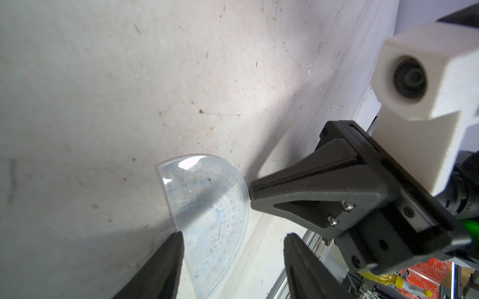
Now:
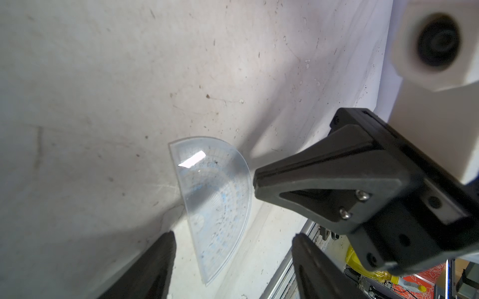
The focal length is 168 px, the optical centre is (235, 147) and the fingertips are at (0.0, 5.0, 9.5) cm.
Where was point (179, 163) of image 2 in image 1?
[168, 183]
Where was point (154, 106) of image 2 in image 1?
[142, 126]
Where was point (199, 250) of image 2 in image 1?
[193, 270]
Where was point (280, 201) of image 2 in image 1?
[274, 211]
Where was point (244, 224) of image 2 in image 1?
[242, 239]
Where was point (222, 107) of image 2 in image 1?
[217, 121]
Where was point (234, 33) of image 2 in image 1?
[229, 44]
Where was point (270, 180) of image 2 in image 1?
[265, 192]
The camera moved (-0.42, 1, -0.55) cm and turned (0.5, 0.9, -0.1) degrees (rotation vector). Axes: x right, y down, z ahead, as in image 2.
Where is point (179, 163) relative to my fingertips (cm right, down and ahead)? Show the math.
Match in image 1: (168, 183)
Lens distortion: small
With the camera's turn undone = (168, 183) rotated by (-0.5, -0.9, 0.1) degrees = (165, 185)
Shift in y = 185 - 163 = 22 px
Pixels from centre = 185 - 147 = 38 px
Depth = (focal length * move down - pixels from centre * move ahead) / shift = (168 * 1 - 38 * (-0.55)) / 22 = (168 - (-20.9)) / 22 = 188.9 / 22 = 8.6 cm
Right of the camera = (x - centre x) * depth / focal length = (179 - 235) * 8.6 / 168 = -2.9 cm
Down from the camera = (y - centre y) * depth / focal length = (163 - 147) * 8.6 / 168 = 0.8 cm
Offset = (right, down, depth) - fingertips = (-2.9, 0.8, 8.6) - (0.0, 5.0, 9.5) = (-2.9, -4.2, -0.9) cm
If I closed now, would that point be between the fingertips? no
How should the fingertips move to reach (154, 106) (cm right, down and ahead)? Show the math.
Match in image 1: (142, 126)
Lens distortion: small
With the camera's turn undone = (142, 126) rotated by (-0.5, -0.9, 0.1) degrees = (139, 127)
Shift in y = 127 - 106 = 21 px
Pixels from centre = 127 - 147 = -20 px
Depth = (focal length * move down - pixels from centre * move ahead) / shift = (168 * 1 - (-20) * (-0.55)) / 21 = (168 - 11) / 21 = 157 / 21 = 7.5 cm
Right of the camera = (x - centre x) * depth / focal length = (154 - 235) * 7.5 / 168 = -3.6 cm
Down from the camera = (y - centre y) * depth / focal length = (106 - 147) * 7.5 / 168 = -1.8 cm
Offset = (right, down, depth) - fingertips = (-3.6, -1.8, 7.5) - (0.0, 5.0, 9.5) = (-3.6, -6.8, -2.0) cm
If I closed now, would that point be between the fingertips? no
